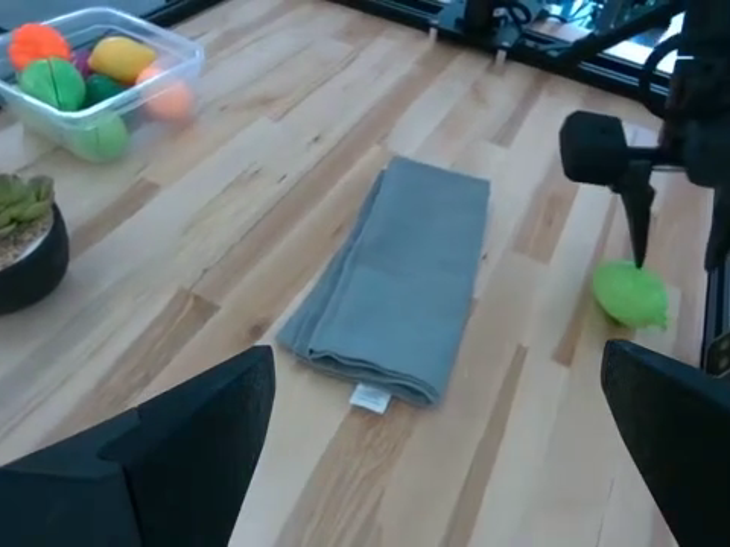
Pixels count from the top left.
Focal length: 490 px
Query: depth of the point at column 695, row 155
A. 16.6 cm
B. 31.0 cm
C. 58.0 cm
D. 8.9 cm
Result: B. 31.0 cm
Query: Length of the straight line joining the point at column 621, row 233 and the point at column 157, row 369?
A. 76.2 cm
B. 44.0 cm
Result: B. 44.0 cm
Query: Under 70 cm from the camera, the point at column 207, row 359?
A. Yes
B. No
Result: A. Yes
